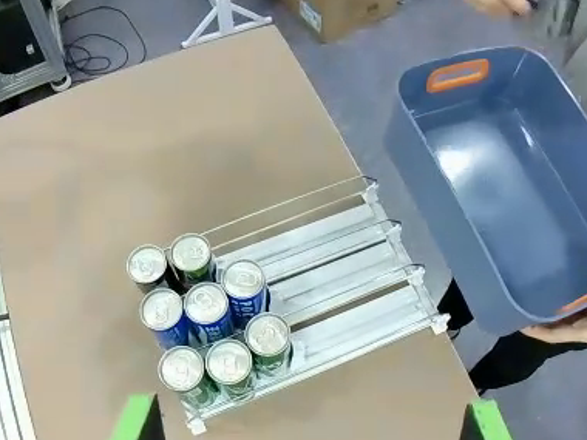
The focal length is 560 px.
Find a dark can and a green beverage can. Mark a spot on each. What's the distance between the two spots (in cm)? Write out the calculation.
Dark can: at (243, 281), depth ≈ 64.7 cm
Green beverage can: at (266, 332), depth ≈ 62.1 cm
Gap across the image ≈ 6.3 cm
Depth gap = 64.7 - 62.1 = 2.6 cm
Total distance = sqrt(gap across the image^2 + depth gap^2) = sqrt(6.3^2 + 2.6^2) = 6.8 cm
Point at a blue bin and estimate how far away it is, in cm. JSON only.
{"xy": [527, 204], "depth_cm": 60.8}
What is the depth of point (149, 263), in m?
0.67
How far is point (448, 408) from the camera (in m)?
0.72
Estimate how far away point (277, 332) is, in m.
0.62
